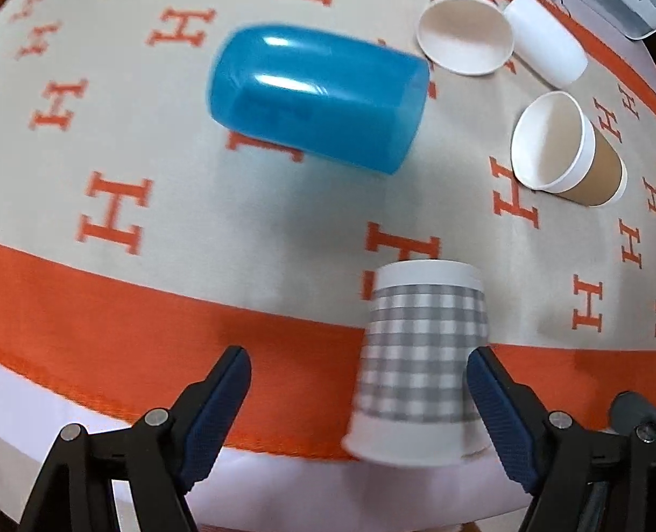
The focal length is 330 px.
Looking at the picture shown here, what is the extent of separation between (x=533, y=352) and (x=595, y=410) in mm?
114

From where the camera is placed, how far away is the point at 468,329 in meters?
0.128

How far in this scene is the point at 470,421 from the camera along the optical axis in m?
0.113

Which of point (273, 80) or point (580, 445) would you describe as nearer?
point (580, 445)

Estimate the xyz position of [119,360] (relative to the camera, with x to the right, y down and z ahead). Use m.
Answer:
(-0.119, 0.052, 0.154)

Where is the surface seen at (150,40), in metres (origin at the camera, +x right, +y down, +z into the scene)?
(-0.137, -0.167, 0.179)

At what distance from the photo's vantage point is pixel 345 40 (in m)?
0.137

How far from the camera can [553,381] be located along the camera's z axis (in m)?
0.195

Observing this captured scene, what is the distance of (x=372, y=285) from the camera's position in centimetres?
18.3

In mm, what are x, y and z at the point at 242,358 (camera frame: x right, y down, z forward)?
(-29, 32, 108)

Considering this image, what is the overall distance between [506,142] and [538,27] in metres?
0.123

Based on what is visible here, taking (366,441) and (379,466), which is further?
(379,466)

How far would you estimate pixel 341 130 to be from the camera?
148mm

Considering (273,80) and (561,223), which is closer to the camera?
(273,80)

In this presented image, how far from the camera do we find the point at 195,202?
17.3cm

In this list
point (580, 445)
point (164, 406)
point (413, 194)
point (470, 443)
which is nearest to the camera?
point (580, 445)

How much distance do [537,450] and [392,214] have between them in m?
0.152

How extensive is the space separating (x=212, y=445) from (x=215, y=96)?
147 mm

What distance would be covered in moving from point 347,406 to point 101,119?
0.240m

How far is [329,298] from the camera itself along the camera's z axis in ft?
0.586

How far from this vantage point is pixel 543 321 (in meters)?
0.199

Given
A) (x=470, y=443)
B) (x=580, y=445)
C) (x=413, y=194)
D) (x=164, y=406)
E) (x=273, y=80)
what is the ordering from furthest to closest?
(x=413, y=194), (x=164, y=406), (x=273, y=80), (x=470, y=443), (x=580, y=445)

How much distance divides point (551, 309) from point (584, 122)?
13.6 centimetres
